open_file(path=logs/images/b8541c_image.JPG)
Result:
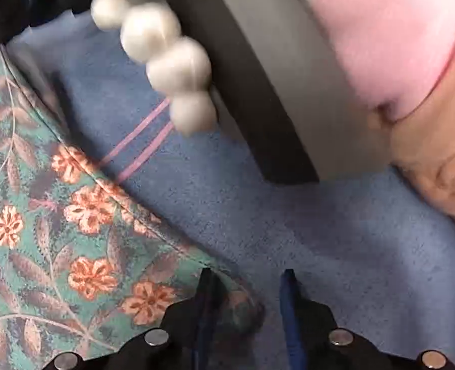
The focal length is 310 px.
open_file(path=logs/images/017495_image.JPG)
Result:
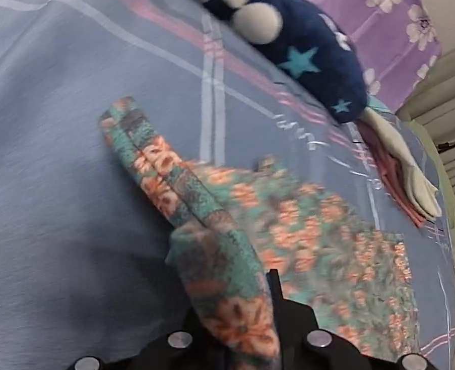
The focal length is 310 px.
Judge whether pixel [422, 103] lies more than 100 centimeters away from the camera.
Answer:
yes
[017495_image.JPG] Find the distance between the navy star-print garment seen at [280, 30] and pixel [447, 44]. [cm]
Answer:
154.5 centimeters
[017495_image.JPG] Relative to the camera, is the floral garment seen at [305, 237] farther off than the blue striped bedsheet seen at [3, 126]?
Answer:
yes
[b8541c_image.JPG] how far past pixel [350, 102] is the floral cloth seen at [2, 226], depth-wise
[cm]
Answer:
5.3 centimeters
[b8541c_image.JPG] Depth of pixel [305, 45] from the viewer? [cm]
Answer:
6.4 centimeters
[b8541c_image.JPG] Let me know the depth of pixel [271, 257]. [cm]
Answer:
12.2 centimeters
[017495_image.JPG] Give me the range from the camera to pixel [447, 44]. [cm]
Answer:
124.5 centimeters
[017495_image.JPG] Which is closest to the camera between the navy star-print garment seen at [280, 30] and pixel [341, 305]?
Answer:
pixel [341, 305]
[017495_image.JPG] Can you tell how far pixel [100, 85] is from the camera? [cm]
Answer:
16.1 centimeters
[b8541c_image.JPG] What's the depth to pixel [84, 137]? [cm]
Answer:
14.6 centimeters
